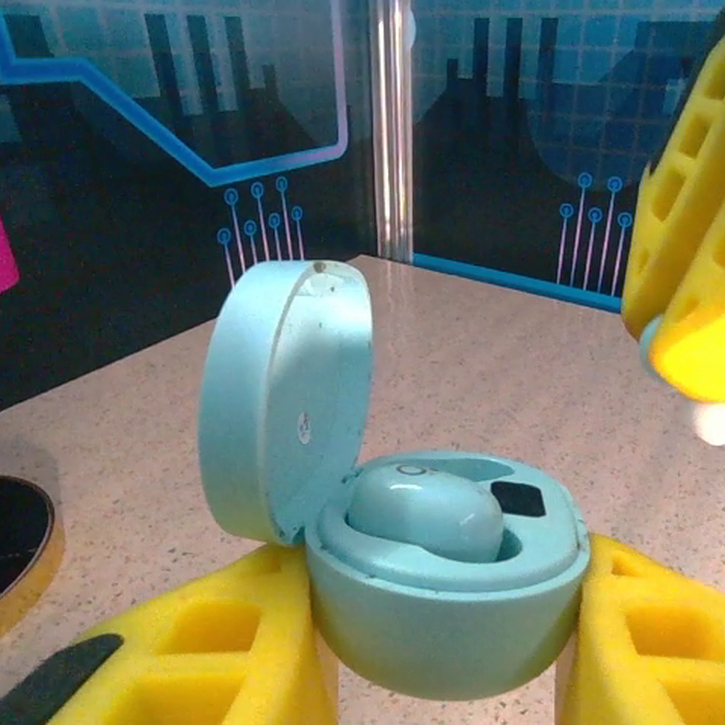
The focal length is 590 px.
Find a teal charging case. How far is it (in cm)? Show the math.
Pixel: (429, 626)
Edge pixels: (216, 326), (543, 669)
Size in the image = √((543 - 216)² + (669 - 326)²) = 474 px
Physical size ≈ 5.6 cm
Distance from the camera = focal length · physical size / size in the image = 590 · 5.6 / 474 = 7.0 cm
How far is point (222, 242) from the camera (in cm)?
64.1
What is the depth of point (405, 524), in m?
0.074
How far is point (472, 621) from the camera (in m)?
0.064
